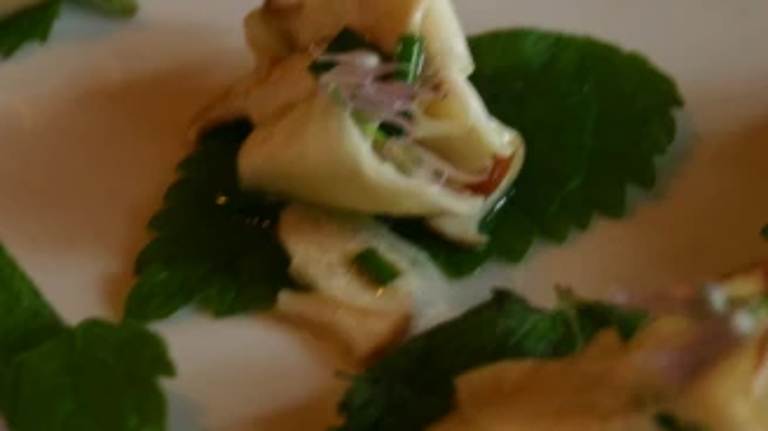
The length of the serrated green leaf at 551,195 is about 0.051 m.
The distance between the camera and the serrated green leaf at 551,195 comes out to 0.214 m.
